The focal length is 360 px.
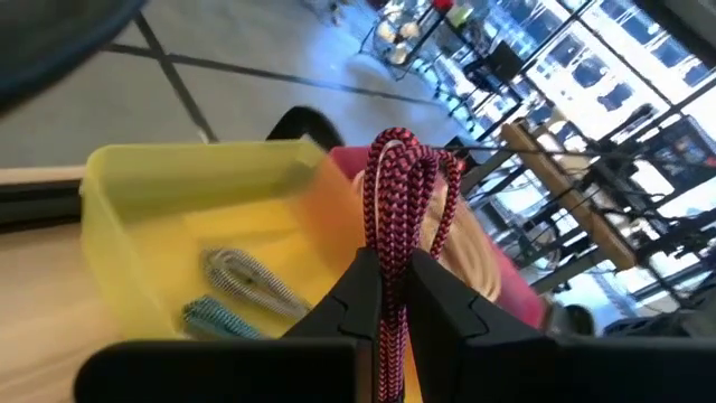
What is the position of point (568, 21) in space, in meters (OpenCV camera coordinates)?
(2.198, -1.934, 3.781)

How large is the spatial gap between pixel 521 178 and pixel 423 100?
5.876ft

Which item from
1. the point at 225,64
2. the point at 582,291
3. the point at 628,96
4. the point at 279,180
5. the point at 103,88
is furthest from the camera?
the point at 628,96

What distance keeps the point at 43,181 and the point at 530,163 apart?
65.28 inches

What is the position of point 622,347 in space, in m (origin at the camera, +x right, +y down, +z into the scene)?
(0.025, 0.014, 0.035)

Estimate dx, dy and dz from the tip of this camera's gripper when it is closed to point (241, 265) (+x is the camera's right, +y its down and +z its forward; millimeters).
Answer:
(-93, 23, 143)

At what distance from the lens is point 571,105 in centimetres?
377.1

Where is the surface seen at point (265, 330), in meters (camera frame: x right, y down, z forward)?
(-0.066, 0.087, 0.251)

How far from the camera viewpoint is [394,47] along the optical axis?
4032 millimetres

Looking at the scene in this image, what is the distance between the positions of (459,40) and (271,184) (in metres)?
4.367

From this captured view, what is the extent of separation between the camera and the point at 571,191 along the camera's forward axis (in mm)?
1481

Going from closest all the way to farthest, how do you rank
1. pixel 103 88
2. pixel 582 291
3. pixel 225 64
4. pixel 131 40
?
pixel 103 88
pixel 131 40
pixel 225 64
pixel 582 291

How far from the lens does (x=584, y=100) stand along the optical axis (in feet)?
12.228

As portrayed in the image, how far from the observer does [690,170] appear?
2332 millimetres

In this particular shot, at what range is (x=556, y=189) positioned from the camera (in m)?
1.507

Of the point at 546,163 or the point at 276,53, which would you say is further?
the point at 276,53

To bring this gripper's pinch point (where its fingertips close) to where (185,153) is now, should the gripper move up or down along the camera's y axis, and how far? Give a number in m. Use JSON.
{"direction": "up", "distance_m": 0.051}

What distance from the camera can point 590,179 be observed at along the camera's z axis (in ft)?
5.160

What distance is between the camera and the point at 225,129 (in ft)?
5.708

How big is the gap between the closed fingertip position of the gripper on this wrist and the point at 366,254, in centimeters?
1.4

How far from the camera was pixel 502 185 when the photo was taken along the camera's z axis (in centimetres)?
271.4

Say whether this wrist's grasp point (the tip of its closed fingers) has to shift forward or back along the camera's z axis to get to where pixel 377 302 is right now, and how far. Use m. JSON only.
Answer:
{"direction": "back", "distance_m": 0.038}

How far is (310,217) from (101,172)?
0.178m

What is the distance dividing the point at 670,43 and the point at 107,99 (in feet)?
15.362

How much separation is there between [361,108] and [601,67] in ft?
8.673

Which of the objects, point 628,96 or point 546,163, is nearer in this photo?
point 546,163

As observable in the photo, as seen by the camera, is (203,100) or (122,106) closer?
(122,106)
